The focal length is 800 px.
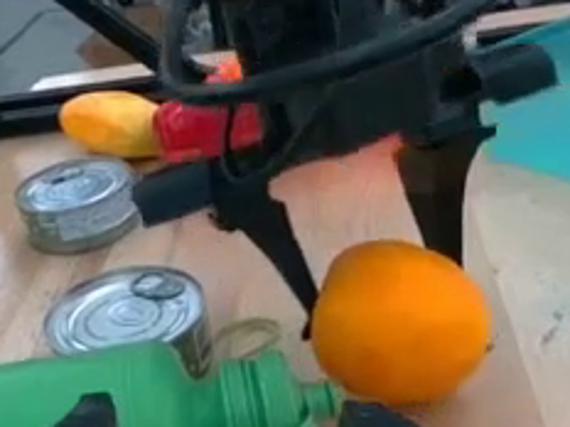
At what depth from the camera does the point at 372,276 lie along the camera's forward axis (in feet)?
1.101

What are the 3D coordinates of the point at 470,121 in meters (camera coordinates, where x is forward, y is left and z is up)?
(0.344, -0.073, 0.036)

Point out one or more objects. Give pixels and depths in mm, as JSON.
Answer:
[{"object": "orange", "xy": [401, 327], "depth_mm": 328}]

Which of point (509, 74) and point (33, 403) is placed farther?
point (509, 74)

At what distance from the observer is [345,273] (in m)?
0.343

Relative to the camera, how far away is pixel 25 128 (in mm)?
742

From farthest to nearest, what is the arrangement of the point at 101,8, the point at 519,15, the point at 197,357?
the point at 519,15 > the point at 101,8 > the point at 197,357

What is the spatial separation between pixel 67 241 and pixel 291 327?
0.589 feet

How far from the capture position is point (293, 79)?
0.270 m

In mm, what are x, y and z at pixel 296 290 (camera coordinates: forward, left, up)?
(362, -4, -35)

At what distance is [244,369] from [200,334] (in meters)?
0.079

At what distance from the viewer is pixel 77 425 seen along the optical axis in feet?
0.293

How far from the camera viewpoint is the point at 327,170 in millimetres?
598

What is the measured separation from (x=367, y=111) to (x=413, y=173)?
75 mm

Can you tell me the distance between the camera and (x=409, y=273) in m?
0.334

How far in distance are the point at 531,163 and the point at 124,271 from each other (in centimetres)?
28.7

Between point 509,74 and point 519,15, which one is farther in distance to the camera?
point 519,15

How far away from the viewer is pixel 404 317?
32.8cm
